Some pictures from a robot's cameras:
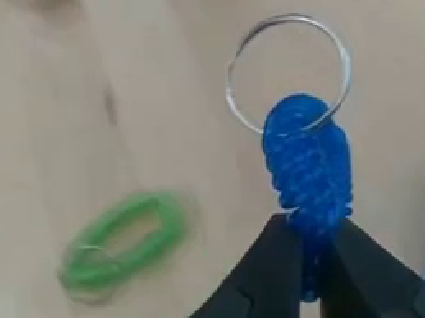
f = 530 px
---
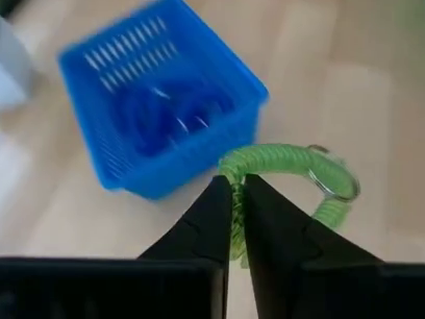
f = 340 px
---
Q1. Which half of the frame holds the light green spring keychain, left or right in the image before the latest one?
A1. left

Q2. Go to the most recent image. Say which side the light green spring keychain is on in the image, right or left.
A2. right

